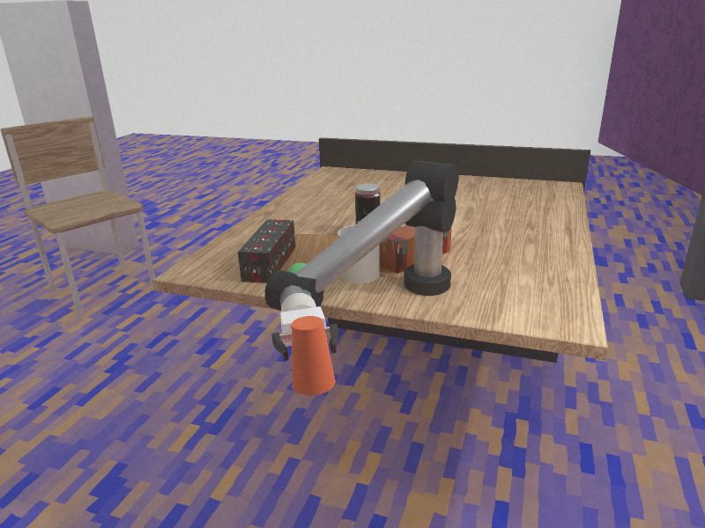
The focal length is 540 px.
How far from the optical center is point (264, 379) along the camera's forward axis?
209.9cm

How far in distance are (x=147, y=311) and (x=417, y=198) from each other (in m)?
1.969

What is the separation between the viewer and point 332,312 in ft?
3.630

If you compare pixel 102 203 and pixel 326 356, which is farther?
pixel 102 203

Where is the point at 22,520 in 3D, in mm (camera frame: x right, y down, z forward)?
(-939, 731, 1530)

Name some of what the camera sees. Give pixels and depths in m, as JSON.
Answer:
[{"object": "box", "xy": [266, 251], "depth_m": 1.180}, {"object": "cup", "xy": [310, 357], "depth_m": 0.777}]

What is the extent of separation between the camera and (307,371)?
0.783 m

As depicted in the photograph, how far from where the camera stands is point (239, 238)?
57.14 inches

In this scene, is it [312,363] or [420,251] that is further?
[420,251]

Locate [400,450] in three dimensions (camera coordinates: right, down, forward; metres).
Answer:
(0.155, 0.603, 1.741)

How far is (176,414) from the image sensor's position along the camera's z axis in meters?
1.928

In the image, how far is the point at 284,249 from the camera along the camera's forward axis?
1.286 m

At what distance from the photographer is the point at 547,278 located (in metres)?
1.190

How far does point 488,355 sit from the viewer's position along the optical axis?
2.206 metres

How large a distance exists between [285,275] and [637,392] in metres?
1.579

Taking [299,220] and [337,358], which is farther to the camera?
[337,358]

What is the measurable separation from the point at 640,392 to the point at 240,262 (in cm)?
159.3

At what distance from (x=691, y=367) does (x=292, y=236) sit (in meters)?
1.722
